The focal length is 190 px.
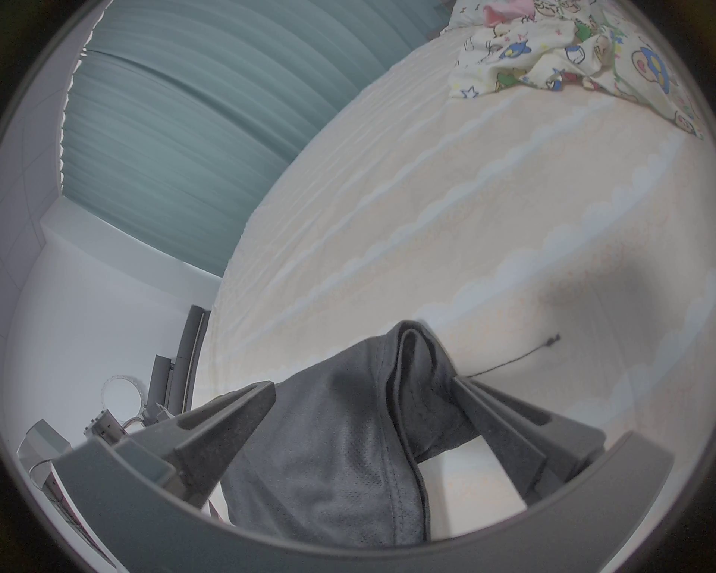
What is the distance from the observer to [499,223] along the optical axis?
0.322 ft

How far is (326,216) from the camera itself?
270 mm

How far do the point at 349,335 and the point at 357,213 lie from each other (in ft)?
0.454

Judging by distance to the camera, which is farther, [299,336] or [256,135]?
[256,135]

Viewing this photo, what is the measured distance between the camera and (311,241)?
0.876ft

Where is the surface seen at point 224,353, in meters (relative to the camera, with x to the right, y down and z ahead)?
(-0.326, 0.162, 0.403)

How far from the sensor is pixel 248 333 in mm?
319

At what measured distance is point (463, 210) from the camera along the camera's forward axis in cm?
12.0

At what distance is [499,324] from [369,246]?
0.405 ft

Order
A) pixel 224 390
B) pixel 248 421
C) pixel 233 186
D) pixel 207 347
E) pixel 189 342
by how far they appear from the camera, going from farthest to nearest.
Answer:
pixel 189 342 → pixel 233 186 → pixel 207 347 → pixel 224 390 → pixel 248 421

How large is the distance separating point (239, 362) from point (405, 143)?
43.0 cm

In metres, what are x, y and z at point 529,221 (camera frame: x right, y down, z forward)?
(0.099, -0.038, 0.085)

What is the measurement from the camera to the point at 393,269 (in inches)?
5.74

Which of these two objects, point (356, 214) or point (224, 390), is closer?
point (356, 214)

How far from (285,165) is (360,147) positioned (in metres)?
1.228

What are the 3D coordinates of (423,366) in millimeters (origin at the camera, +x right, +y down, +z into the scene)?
(34, 42, 94)

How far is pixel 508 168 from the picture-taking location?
0.103 m

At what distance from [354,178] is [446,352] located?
260mm

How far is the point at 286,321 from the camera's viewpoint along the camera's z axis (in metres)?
0.231

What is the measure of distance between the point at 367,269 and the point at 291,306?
0.122 m

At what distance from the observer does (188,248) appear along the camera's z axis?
1.647 meters

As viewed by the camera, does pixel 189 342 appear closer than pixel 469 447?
No

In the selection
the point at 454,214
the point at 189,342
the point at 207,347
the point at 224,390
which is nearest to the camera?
the point at 454,214
